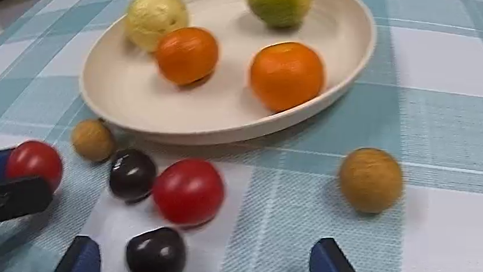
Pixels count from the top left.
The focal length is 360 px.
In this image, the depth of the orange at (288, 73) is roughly 6.8 inches.
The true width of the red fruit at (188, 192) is 1.2 inches.
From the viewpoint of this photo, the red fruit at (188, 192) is 5.7 inches away.
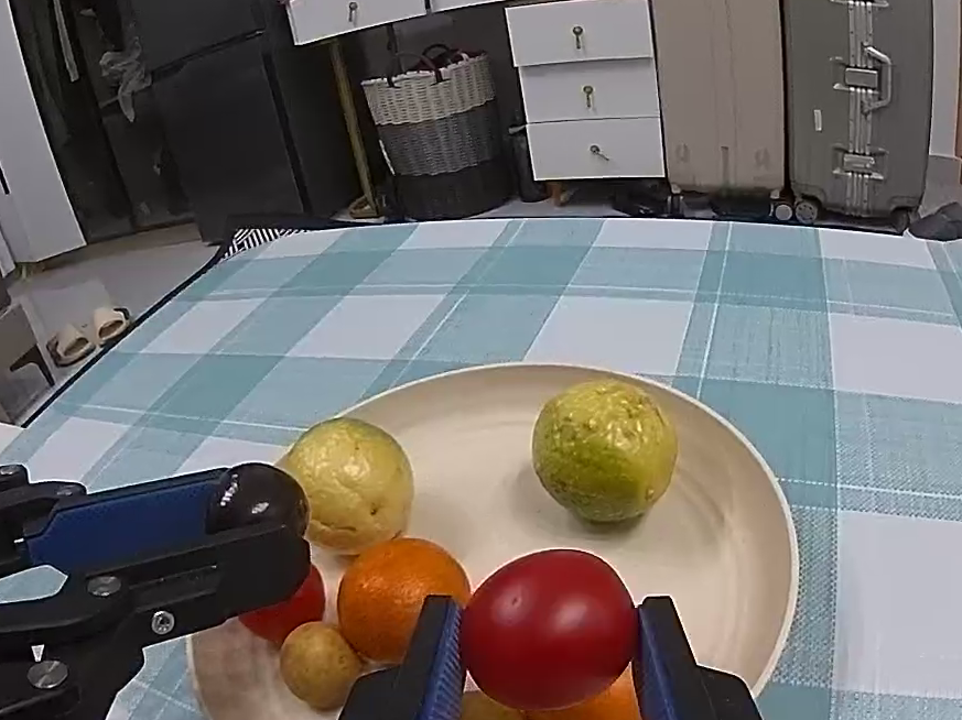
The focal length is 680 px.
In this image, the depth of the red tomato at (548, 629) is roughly 4.3 inches.
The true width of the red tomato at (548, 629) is 1.2 inches.
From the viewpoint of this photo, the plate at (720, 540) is 8.9 inches away.
